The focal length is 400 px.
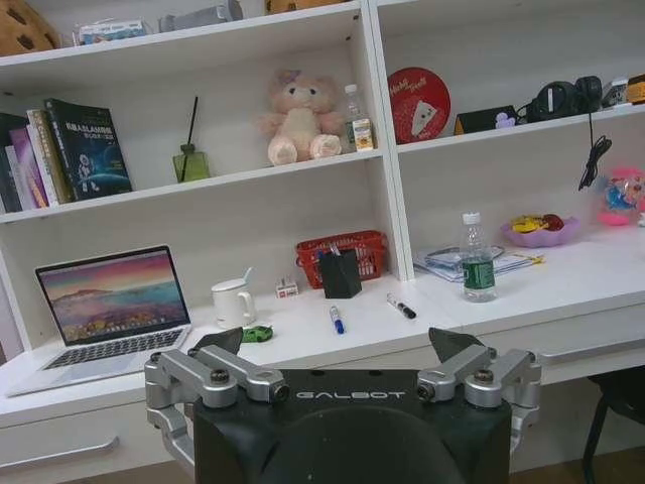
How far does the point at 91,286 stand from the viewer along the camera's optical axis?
0.89 m

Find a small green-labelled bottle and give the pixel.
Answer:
(477,258)

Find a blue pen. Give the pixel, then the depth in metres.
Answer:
[337, 320], 0.795 metres

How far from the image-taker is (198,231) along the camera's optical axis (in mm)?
1211

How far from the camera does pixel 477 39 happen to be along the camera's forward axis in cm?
117.3

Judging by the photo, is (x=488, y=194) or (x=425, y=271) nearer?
(x=425, y=271)

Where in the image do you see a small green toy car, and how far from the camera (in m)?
(258,333), 0.783 m

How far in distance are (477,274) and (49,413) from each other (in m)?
0.82

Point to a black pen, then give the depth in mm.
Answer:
(402, 306), 820 mm

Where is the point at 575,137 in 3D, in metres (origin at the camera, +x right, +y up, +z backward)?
(0.816, 0.341, -1.239)

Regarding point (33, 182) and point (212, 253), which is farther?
point (212, 253)

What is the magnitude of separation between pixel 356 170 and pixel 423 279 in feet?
1.34

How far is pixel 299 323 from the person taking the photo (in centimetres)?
85.2

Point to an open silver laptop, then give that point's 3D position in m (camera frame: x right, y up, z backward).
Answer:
[112,308], at (-0.478, -0.146, -0.909)

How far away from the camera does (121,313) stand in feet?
3.00

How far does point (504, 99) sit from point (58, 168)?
127.1 centimetres

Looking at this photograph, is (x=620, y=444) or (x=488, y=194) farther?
(x=620, y=444)

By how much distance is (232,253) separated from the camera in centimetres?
122.8

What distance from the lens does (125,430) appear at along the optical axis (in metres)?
0.69

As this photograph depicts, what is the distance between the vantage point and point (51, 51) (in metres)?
0.88

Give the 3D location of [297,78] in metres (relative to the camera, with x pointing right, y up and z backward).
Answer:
(-0.057, 0.464, -1.091)
